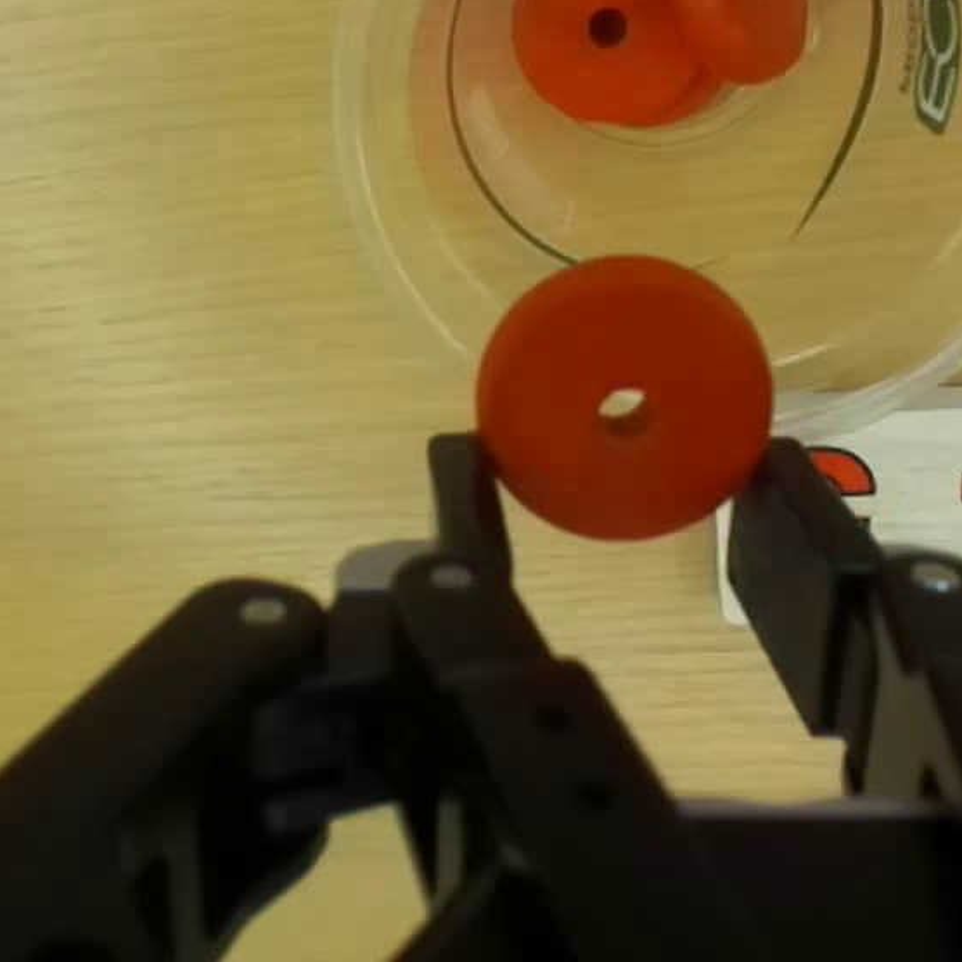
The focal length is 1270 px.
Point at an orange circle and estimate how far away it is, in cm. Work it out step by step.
Location: (623, 343)
Edge pixels: (476, 398), (772, 398)
Span in the image = 772 − 476 = 296 px
Actual span ≈ 3.7 cm
Depth = focal length × actual span / span in the image = 1270 × 3.7 / 296 = 15.9 cm
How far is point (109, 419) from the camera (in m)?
0.31
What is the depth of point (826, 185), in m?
0.27
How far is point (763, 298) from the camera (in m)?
0.28
